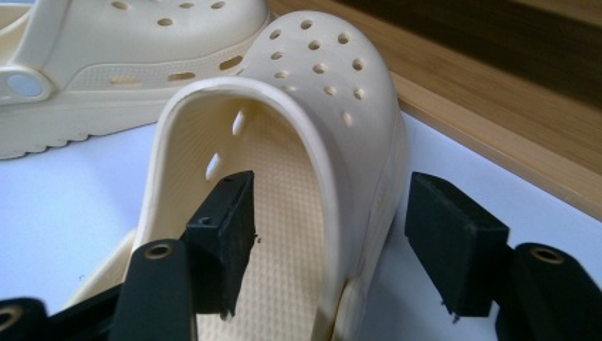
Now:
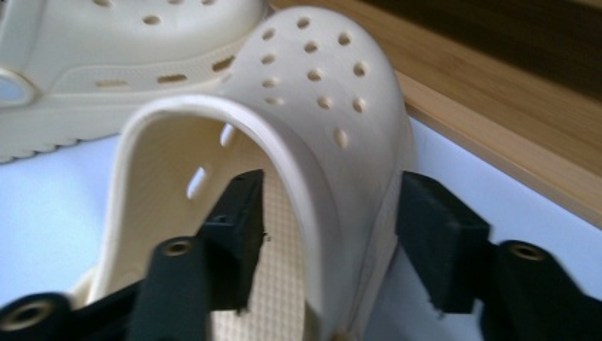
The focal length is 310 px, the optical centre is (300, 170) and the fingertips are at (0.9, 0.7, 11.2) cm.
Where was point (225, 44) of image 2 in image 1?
[232, 45]
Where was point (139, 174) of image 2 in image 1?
[174, 149]
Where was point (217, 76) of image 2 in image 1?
[224, 74]
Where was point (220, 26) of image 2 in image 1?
[228, 28]
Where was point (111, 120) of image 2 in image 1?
[122, 116]
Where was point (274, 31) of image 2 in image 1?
[280, 32]
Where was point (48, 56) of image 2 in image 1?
[68, 54]
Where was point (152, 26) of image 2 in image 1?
[166, 27]
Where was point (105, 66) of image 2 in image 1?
[120, 64]
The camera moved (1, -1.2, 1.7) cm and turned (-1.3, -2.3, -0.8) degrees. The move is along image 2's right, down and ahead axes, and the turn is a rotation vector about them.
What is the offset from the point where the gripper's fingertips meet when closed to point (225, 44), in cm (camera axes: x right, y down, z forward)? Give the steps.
In image 1: (232, 45)
Lens distortion: small
Corrected for the turn = (232, 45) rotated by (1.3, 2.3, 0.8) degrees = (246, 37)
Disparity in x = 246 - 225 = 21 px
Pixels from centre = 246 - 300 = -54 px
Depth = (focal length × move right - pixels from centre × move ahead) / disparity = (310 × 1 - (-54) × 1.7) / 21 = (310 - (-91.8)) / 21 = 401.8 / 21 = 19.1 cm
Right of the camera = (x - centre x) × depth / focal length = (225 - 300) × 19.1 / 310 = -4.6 cm
Down from the camera = (y - centre y) × depth / focal length = (44 - 170) × 19.1 / 310 = -7.8 cm
From the fingertips = (right, down, depth) - fingertips = (-4.6, -7.8, 19.1) - (0.9, 0.7, 11.2) = (-5.5, -8.5, 7.9) cm
Would closing now pinch that exact spot? no
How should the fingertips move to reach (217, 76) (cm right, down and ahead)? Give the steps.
In image 1: (224, 74)
Lens distortion: small
Corrected for the turn = (224, 74) rotated by (1.3, 2.3, 0.8) degrees = (238, 66)
Disparity in x = 238 - 217 = 21 px
Pixels from centre = 238 - 300 = -62 px
Depth = (focal length × move right - pixels from centre × move ahead) / disparity = (310 × 1 - (-62) × 1.7) / 21 = (310 - (-105.4)) / 21 = 415.4 / 21 = 19.8 cm
Right of the camera = (x - centre x) × depth / focal length = (217 - 300) × 19.8 / 310 = -5.3 cm
Down from the camera = (y - centre y) × depth / focal length = (76 - 170) × 19.8 / 310 = -6.0 cm
From the fingertips = (right, down, depth) - fingertips = (-5.3, -6.0, 19.8) - (0.9, 0.7, 11.2) = (-6.2, -6.7, 8.6) cm
Would closing now pinch that exact spot? no
